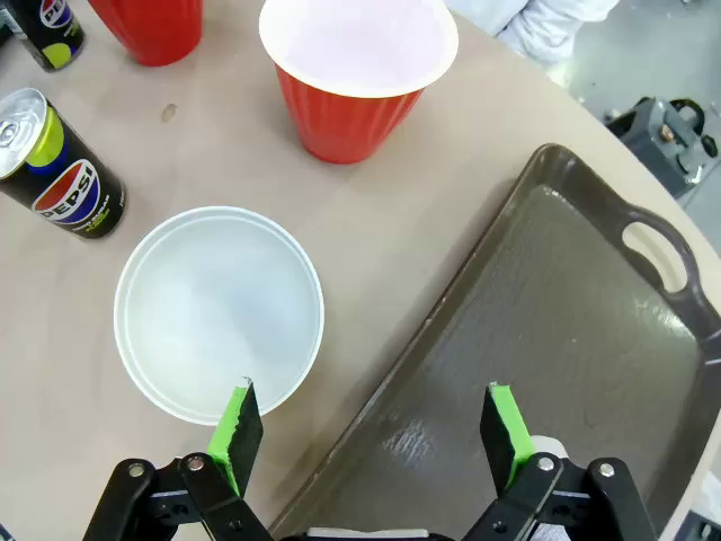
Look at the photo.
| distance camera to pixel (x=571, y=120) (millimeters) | 303 |
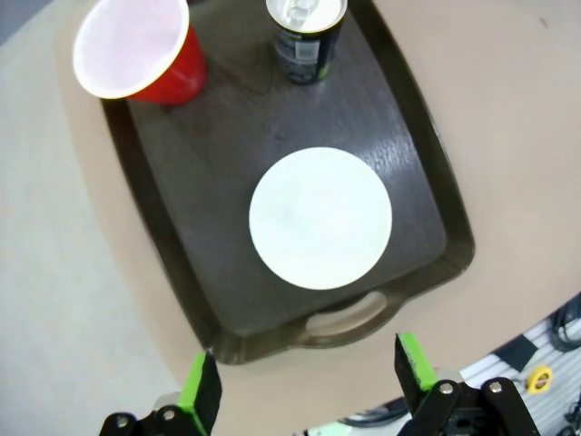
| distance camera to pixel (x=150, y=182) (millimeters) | 306 |
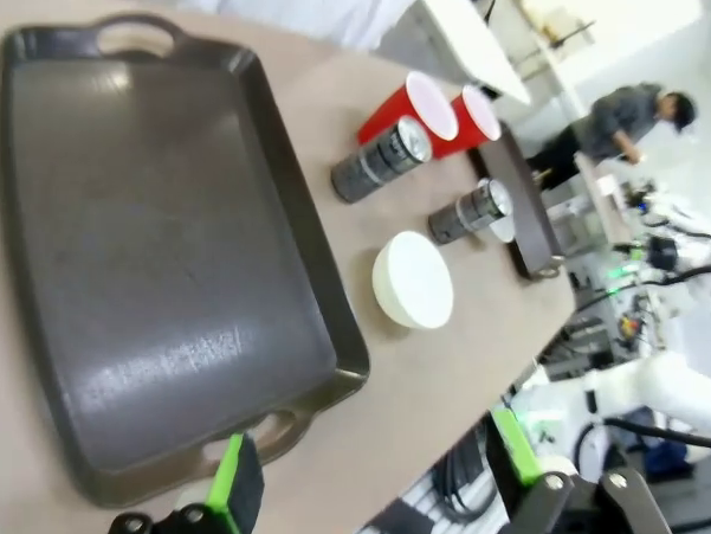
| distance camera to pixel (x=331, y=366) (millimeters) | 405 |
